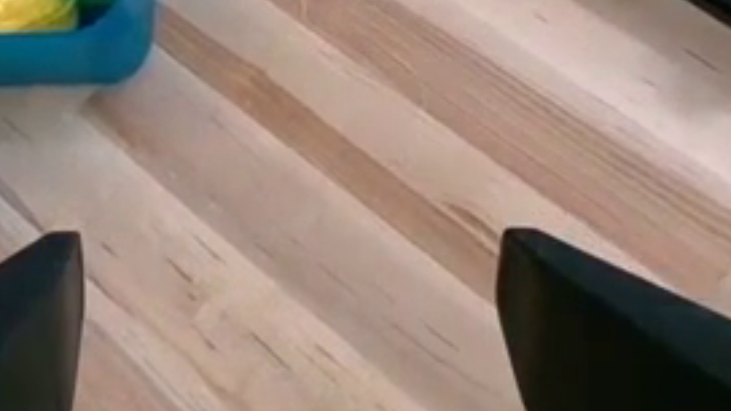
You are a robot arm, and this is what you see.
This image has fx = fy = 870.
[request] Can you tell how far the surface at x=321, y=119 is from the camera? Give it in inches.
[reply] Approximately 14 inches.
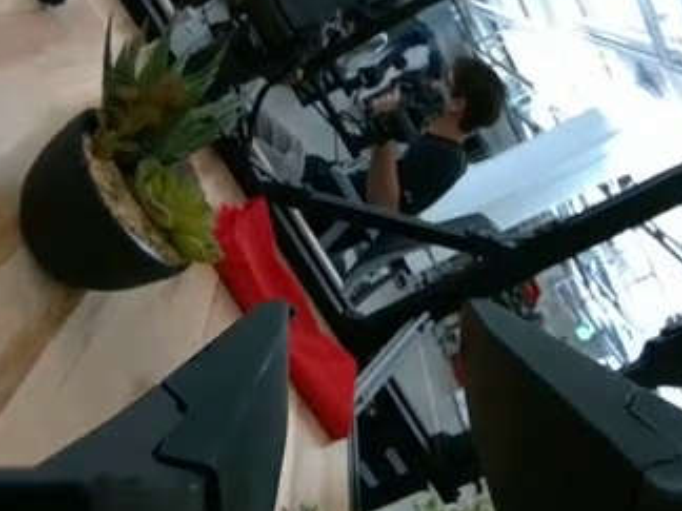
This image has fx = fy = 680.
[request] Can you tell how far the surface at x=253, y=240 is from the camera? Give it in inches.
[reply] Approximately 26 inches.
